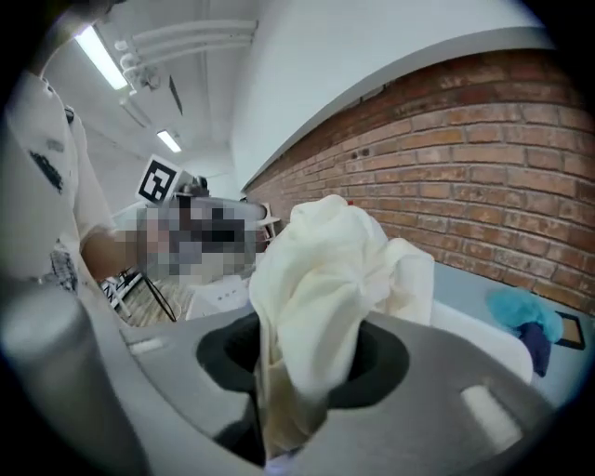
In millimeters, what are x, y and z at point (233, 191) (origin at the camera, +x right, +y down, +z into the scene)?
(-1986, -1299, 3906)

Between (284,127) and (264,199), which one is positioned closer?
(284,127)

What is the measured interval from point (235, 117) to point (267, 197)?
1687 millimetres

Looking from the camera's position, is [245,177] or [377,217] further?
[245,177]

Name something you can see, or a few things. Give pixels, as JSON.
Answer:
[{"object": "cream garment", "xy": [316, 306]}]

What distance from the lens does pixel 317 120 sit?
0.603 m

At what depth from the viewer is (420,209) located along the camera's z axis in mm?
425

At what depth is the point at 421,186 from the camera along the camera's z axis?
0.396m

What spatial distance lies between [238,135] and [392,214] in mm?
2759

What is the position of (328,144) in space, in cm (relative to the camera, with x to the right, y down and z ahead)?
(16.5, -51.2, 71.6)

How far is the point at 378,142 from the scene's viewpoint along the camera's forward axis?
0.474 m

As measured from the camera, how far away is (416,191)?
0.417 m

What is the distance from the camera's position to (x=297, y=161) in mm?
1054

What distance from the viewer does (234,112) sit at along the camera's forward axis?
77.36 inches

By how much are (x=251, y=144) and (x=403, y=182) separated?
5.857ft

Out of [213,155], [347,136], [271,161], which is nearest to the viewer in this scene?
[347,136]

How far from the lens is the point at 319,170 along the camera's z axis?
873 mm

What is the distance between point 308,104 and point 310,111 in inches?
1.63
